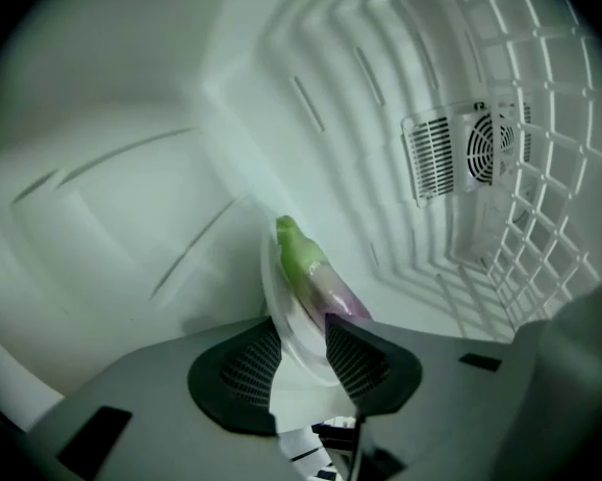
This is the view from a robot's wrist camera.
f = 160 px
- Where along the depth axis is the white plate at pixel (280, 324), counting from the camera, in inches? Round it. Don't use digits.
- Three inches
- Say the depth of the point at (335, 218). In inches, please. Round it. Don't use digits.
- Eight inches
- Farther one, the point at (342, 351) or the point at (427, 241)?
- The point at (427, 241)
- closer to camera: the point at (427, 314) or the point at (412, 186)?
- The point at (412, 186)
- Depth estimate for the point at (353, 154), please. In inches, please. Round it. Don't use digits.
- Six inches
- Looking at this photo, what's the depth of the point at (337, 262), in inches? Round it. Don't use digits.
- Ten inches
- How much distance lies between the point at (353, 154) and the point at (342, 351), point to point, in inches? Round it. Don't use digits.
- Seven inches
